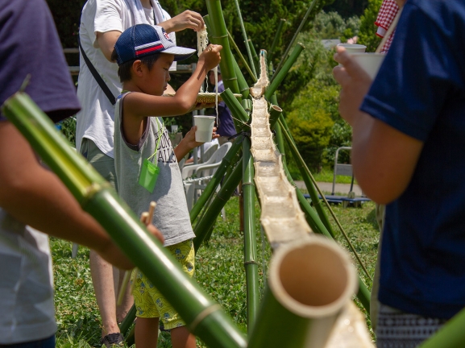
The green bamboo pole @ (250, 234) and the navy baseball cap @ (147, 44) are 0.67 m apart.
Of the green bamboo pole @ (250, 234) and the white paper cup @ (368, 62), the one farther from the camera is the green bamboo pole.
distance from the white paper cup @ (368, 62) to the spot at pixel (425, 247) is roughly 0.40 m
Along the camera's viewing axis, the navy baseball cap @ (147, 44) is 2.95 m out.
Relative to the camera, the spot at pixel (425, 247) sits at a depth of 1.89 m.
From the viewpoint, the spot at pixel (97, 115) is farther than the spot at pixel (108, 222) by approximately 1.56 m.
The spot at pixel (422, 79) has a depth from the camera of 1.81 m.
